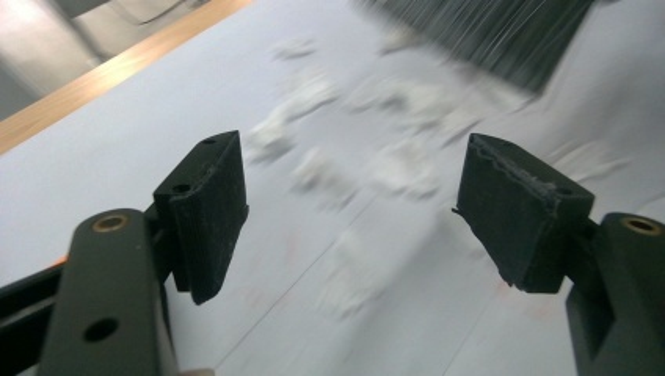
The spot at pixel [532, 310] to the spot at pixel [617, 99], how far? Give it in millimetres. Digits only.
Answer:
188
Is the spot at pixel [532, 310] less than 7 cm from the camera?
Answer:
No.
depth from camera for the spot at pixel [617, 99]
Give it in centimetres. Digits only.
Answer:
25.6
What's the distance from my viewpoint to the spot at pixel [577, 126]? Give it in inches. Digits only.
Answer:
9.7
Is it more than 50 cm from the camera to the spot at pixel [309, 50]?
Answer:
No.
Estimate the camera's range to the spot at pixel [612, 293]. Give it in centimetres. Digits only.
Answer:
6.1
